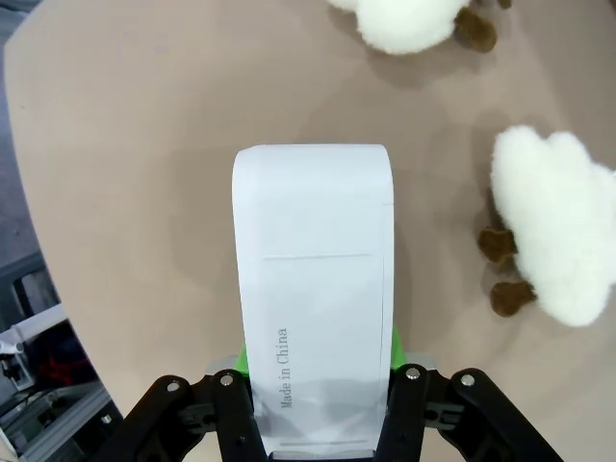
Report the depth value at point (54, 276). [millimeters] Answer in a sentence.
Seen from the camera, point (54, 276) lies at a depth of 207 mm.

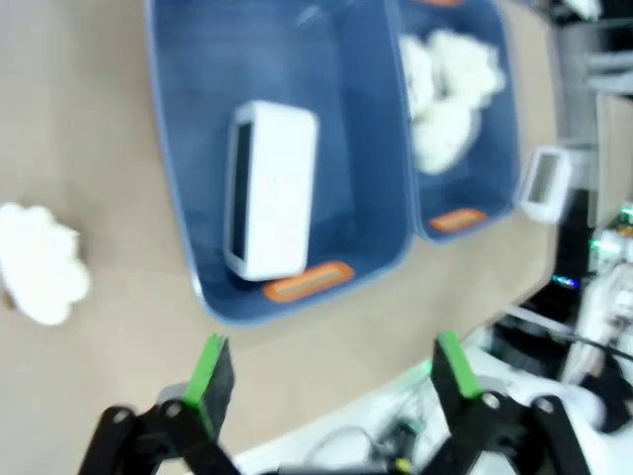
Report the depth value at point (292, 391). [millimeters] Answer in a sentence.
Seen from the camera, point (292, 391) lies at a depth of 411 mm.

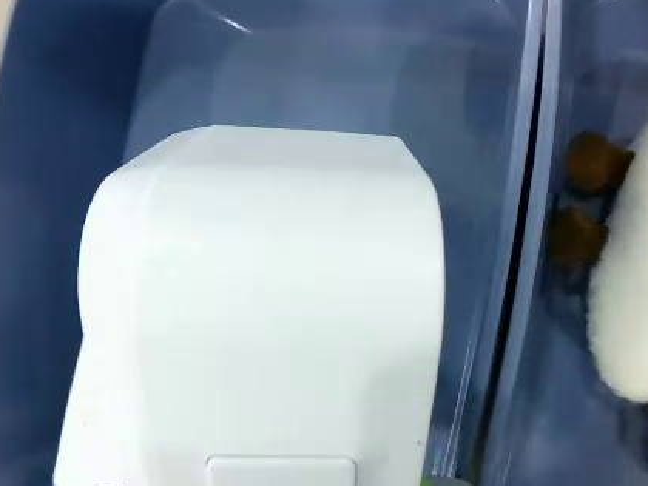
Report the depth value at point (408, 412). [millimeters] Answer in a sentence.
Seen from the camera, point (408, 412) lies at a depth of 70 mm.

